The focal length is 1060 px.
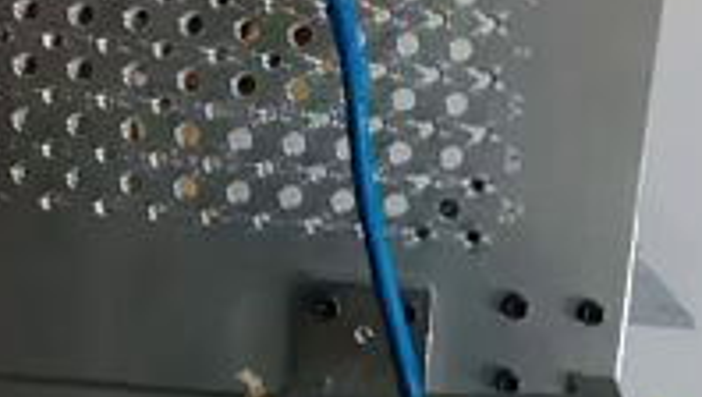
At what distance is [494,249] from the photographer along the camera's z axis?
1.335ft

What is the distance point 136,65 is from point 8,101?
0.161ft

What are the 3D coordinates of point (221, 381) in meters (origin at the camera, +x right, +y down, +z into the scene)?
(-0.051, 0.071, 0.418)

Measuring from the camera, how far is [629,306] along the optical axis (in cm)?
42.1

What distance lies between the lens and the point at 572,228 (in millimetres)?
404

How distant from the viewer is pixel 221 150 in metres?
0.410

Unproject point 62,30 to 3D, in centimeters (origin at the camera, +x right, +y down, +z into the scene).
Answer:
(-10.6, -6.1, 41.1)

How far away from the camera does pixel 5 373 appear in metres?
0.423

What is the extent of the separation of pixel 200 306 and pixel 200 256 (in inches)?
0.76

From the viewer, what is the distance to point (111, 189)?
414 mm

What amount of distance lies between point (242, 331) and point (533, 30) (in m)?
0.159

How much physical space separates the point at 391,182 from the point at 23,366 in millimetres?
160

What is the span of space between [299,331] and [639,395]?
14.4cm

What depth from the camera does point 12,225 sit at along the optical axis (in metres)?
0.418

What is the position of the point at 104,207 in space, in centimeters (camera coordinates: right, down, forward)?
(-9.4, 0.4, 41.8)

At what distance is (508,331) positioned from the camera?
40.9cm

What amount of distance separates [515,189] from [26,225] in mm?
186

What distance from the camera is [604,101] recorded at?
1.312 feet
